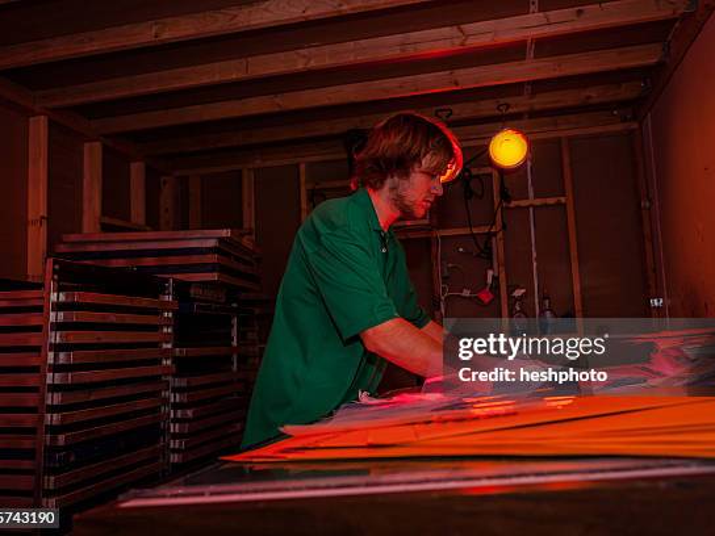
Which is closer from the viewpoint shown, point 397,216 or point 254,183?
point 397,216

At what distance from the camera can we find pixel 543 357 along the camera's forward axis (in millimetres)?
714

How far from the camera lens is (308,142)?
5476mm

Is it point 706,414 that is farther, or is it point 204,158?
point 204,158

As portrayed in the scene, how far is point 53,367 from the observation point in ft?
8.65

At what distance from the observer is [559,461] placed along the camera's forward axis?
44cm

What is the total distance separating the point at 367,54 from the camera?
11.9ft

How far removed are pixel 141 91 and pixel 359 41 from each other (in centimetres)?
150

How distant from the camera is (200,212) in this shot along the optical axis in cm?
591

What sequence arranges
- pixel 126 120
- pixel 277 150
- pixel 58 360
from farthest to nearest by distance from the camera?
1. pixel 277 150
2. pixel 126 120
3. pixel 58 360

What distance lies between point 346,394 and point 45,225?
362 centimetres

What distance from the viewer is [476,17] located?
3.49m

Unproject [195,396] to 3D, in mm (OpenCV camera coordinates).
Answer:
(-999, 789, 3732)

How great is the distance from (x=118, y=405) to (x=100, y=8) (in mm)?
2088

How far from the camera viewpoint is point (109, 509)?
425 millimetres

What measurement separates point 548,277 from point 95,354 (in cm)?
369

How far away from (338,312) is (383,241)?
585 millimetres

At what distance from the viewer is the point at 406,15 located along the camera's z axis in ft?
11.3

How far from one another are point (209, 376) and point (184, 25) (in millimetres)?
2143

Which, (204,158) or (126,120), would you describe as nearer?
(126,120)

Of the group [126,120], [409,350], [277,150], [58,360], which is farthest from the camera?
[277,150]

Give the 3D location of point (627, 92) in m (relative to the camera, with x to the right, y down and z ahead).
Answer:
(2.02, -1.31, 4.47)

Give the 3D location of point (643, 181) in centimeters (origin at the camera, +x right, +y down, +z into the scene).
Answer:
(231, -69, 481)
